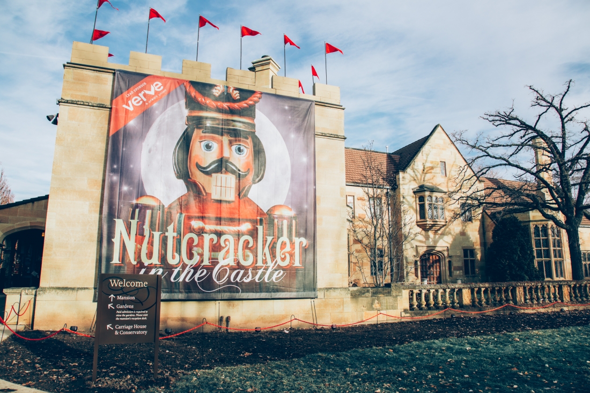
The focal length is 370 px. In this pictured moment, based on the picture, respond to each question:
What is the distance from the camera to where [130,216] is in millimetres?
11898

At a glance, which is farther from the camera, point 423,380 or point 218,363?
point 218,363

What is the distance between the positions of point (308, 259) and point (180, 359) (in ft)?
19.7

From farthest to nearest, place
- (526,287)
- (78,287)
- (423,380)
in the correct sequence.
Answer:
(526,287)
(78,287)
(423,380)

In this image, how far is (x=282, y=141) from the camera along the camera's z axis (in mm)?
13961

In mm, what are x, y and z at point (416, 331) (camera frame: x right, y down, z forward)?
(3982, 4430, 12227)

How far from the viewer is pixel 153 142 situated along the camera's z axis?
492 inches

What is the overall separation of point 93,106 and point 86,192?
2.91 m

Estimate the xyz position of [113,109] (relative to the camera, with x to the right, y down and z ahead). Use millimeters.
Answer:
(-5979, -2887, 12320)

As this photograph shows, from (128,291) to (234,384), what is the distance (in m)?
2.71

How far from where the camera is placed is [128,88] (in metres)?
12.6

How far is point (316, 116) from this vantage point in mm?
14867

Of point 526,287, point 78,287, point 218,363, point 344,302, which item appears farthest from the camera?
point 526,287

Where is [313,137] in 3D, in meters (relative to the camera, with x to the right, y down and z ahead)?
(0.72, -2.29, 14.46)

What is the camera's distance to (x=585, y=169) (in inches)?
824

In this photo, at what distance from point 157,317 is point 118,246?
511 centimetres

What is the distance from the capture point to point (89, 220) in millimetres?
11852

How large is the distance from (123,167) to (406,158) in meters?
19.5

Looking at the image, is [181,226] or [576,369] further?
[181,226]

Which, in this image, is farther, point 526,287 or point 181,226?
point 526,287

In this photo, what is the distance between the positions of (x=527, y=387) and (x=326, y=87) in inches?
471

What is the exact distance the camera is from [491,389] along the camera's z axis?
22.0 ft

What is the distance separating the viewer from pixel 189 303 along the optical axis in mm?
12133
